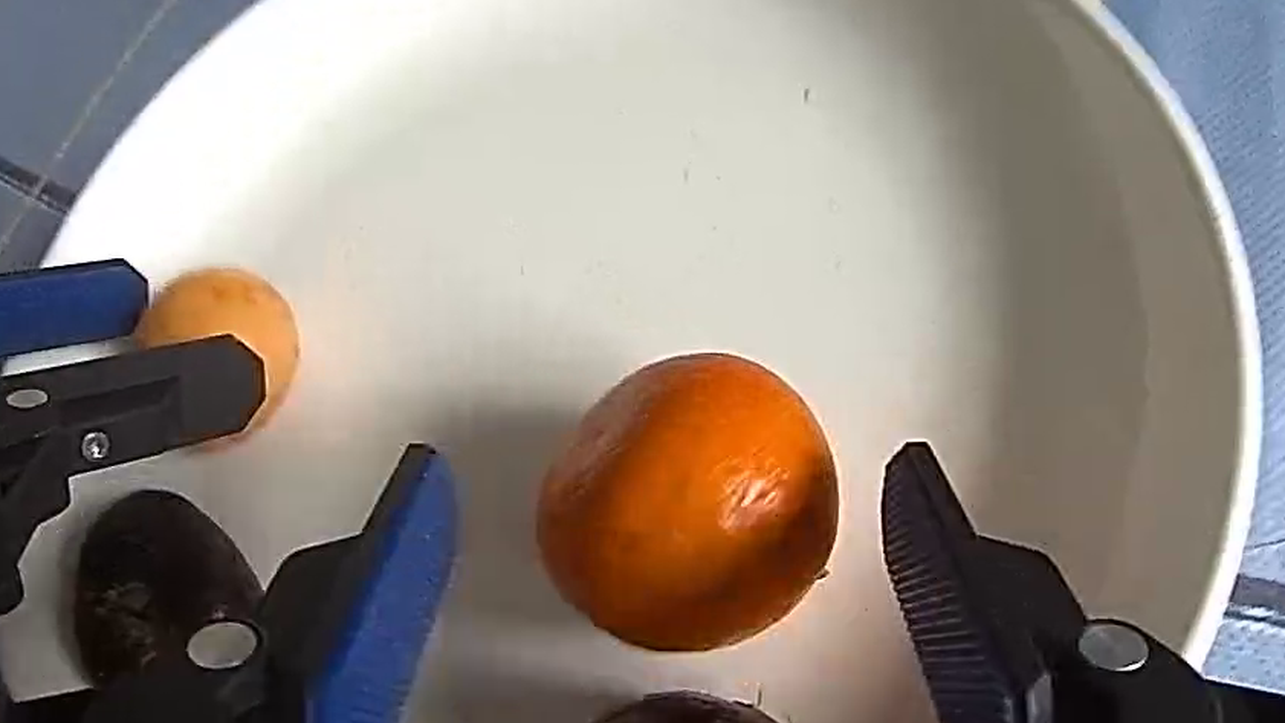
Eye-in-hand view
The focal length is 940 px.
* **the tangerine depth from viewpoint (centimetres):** 12
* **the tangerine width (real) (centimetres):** 4
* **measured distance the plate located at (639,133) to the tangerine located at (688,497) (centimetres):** 11
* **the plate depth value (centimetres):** 21
